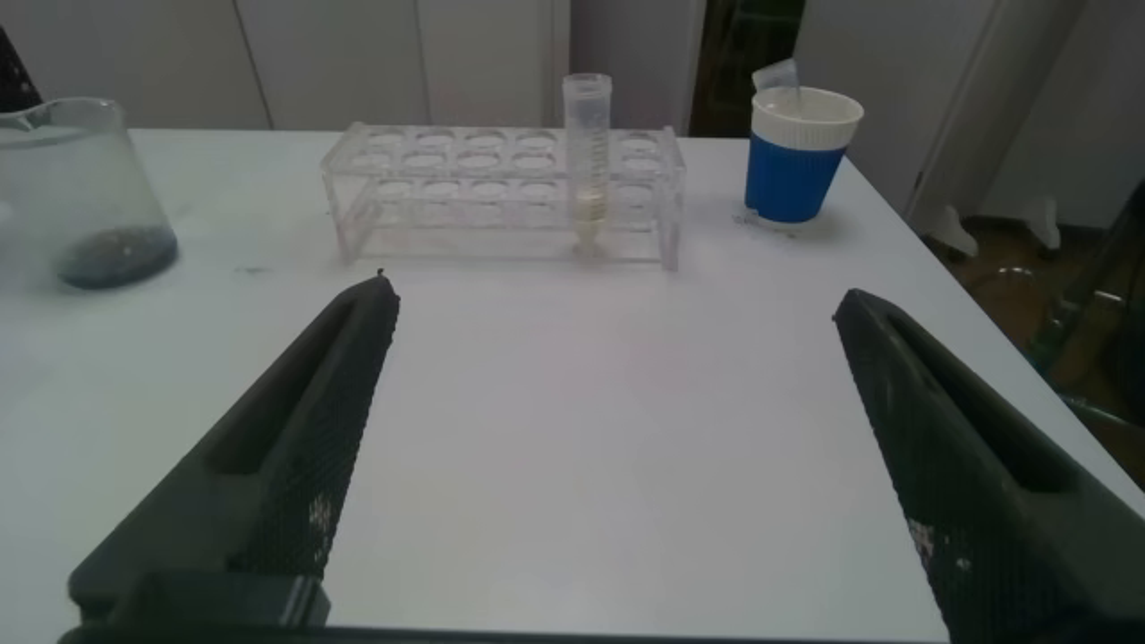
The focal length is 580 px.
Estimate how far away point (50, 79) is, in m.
1.128
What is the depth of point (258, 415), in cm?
8.4
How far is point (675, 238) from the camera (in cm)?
40.4
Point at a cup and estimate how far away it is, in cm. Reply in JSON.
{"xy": [805, 117], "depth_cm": 43.5}
